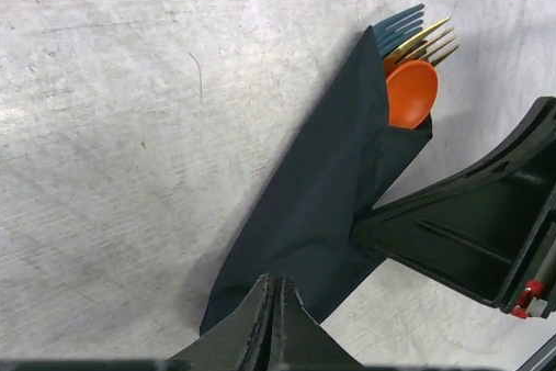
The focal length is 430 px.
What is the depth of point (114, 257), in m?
0.17
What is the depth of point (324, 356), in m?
0.08
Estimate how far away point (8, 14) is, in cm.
14.4
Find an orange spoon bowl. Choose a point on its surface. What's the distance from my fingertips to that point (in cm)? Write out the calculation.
Where the fingertips would meet: at (279, 284), depth ≈ 14.9 cm
Orange spoon bowl: at (411, 83), depth ≈ 23.1 cm
Forward = object depth − fingertip depth = 23.1 − 14.9 = 8.2 cm
Right of the fingertips ≈ 6.8 cm
Down from the fingertips ≈ -9.8 cm
Straight-line distance = √(forward² + right² + down²) = √(8.2² + 6.8² + (-9.8)²) = 14.5 cm
